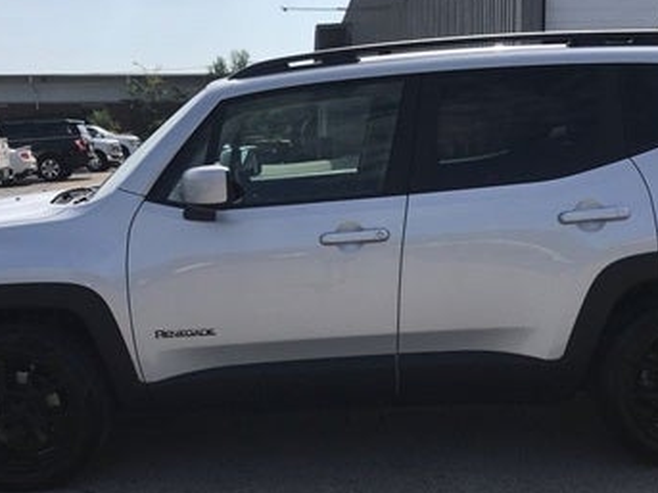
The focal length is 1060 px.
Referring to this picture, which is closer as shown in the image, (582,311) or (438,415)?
(582,311)

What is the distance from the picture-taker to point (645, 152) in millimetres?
4719

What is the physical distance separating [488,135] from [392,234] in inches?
25.3

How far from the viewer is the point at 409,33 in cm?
2660

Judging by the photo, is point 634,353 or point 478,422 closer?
point 634,353

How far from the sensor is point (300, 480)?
4839 millimetres

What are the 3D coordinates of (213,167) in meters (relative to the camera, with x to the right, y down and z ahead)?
(-0.48, -0.33, 4.42)

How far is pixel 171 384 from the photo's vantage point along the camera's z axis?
4.62 metres

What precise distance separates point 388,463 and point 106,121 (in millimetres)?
56300

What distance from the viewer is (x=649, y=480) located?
4723 millimetres

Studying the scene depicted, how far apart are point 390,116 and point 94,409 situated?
1.85 metres

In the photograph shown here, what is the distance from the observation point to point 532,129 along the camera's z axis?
475 cm

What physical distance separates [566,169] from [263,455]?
6.50 ft

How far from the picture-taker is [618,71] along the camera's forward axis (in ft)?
15.8

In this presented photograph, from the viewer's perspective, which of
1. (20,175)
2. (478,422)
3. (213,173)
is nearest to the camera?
(213,173)

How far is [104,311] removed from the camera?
15.0 feet

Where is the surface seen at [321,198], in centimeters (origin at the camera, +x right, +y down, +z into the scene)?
(-3, -21, 461)

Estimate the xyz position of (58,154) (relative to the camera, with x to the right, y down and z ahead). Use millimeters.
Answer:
(-8171, -2781, 31867)

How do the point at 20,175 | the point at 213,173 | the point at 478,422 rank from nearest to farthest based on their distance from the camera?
the point at 213,173 < the point at 478,422 < the point at 20,175

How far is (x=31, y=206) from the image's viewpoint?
5.19 metres

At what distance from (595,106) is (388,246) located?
3.73 ft

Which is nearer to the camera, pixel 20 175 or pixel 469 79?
pixel 469 79

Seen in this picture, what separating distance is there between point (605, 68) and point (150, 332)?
2.33m
